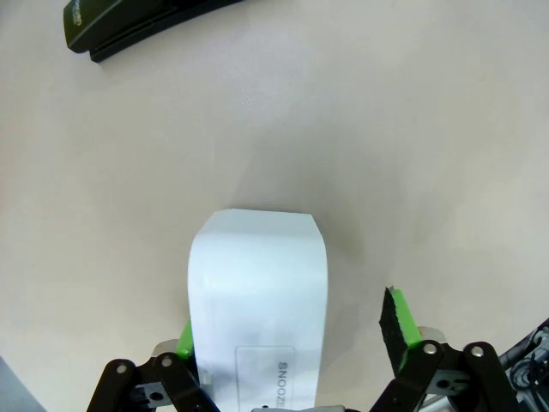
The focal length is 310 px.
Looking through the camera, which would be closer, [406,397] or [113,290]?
[406,397]

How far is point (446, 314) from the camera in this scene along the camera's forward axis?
0.182 m

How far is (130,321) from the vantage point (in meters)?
0.185

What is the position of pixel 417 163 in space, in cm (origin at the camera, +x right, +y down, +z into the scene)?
(7.6, -3.2, 15.8)

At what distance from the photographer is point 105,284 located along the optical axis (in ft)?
0.584

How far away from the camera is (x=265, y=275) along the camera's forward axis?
0.095 metres

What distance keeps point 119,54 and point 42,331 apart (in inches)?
8.64

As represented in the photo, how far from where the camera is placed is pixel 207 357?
99 millimetres

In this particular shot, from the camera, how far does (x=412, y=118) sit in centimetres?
15.2

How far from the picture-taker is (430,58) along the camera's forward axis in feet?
0.469

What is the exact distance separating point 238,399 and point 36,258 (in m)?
0.181

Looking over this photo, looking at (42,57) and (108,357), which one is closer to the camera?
(42,57)

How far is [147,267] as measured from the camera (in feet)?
0.573

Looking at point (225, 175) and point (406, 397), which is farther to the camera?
point (225, 175)

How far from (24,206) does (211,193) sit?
143 millimetres

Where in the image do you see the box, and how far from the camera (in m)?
(257, 292), 0.094 m

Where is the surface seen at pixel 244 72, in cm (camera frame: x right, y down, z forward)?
(-1.9, -7.7, 14.7)

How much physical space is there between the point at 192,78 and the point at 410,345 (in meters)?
0.160
